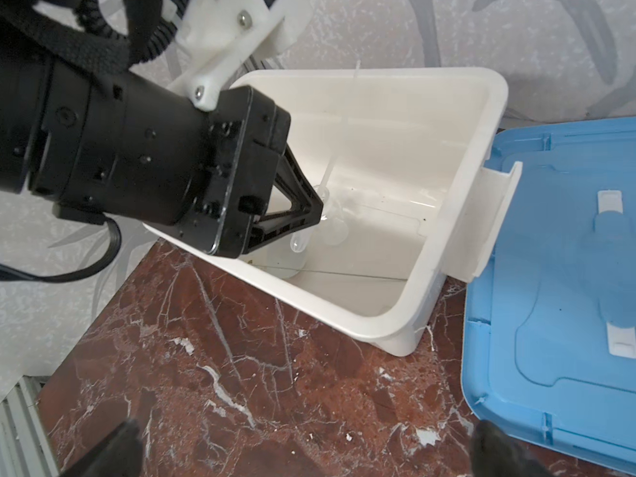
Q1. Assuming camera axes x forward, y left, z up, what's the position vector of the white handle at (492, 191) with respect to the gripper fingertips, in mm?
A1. 160, -150, 91

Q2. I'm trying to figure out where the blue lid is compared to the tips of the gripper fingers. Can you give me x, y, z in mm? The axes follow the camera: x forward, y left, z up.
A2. 188, -278, -38

